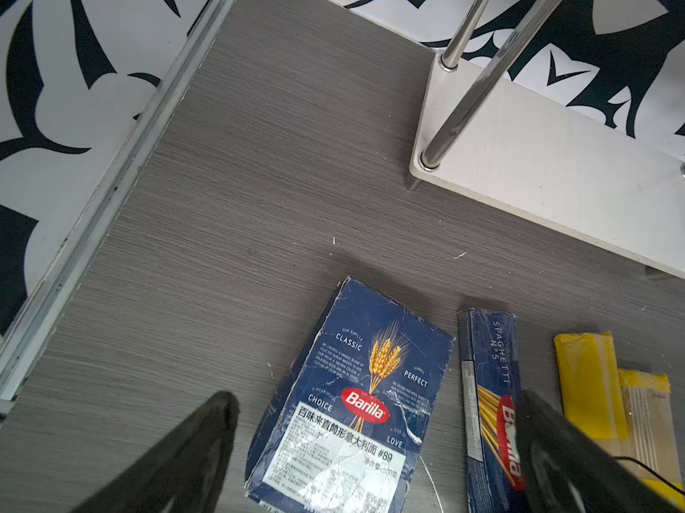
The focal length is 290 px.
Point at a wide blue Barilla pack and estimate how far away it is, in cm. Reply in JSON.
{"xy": [351, 400], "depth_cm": 26.9}
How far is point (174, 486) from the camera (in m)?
0.075
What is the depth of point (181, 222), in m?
0.345
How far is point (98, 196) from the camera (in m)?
0.357
